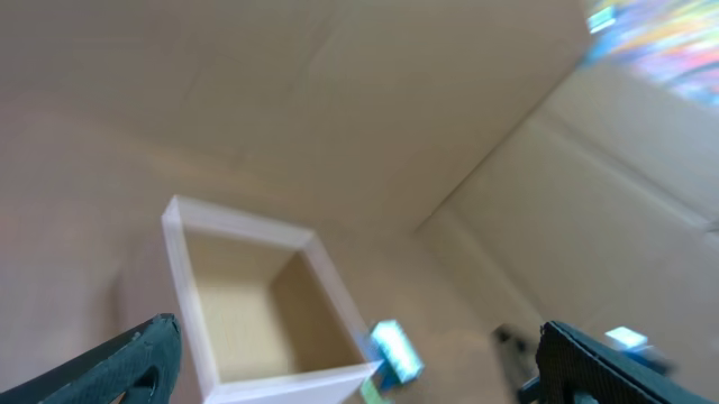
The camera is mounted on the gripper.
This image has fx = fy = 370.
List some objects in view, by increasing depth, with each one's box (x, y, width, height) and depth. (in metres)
white open box: [121, 198, 258, 206]; 0.467 m
colorful picture: [589, 0, 130, 109]; 0.889 m

